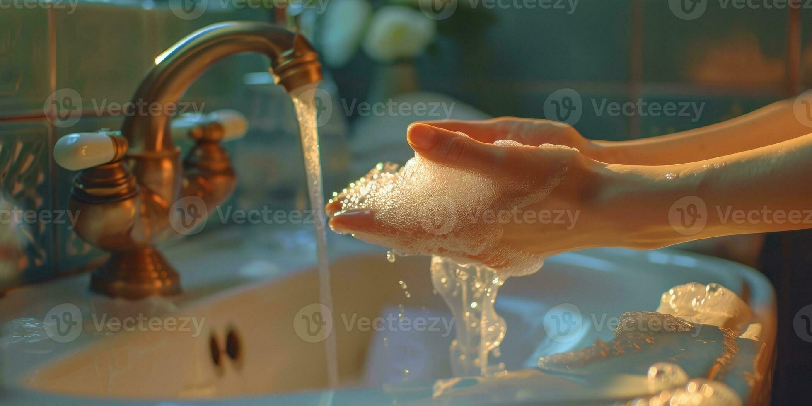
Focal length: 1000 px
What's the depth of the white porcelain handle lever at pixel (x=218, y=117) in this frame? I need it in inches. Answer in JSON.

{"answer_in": 29.3}

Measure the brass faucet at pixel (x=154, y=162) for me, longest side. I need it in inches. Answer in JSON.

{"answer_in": 8.0}

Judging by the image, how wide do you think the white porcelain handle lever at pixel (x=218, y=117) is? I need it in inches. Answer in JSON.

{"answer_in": 0.9}

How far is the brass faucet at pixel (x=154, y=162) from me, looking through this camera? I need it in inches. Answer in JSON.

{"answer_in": 26.1}

